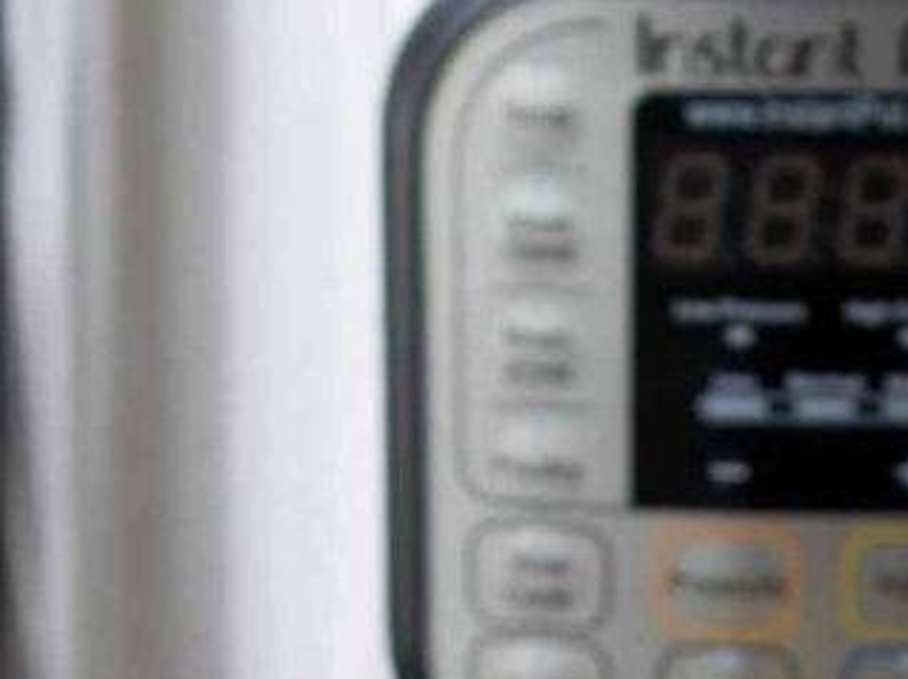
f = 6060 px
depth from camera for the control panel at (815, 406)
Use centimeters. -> 100 cm
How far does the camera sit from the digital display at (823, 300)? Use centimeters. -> 100 cm
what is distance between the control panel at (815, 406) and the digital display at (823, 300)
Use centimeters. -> 2 cm
